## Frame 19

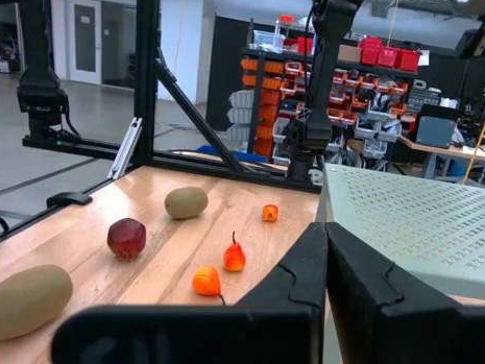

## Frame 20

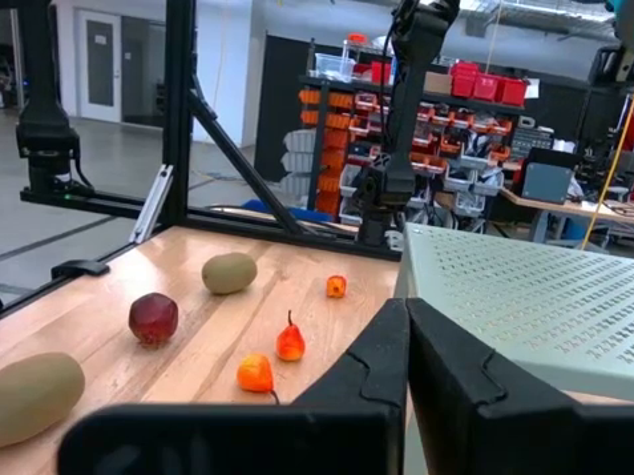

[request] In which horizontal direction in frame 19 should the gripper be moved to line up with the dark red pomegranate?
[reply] left
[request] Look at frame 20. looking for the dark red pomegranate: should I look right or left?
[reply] left
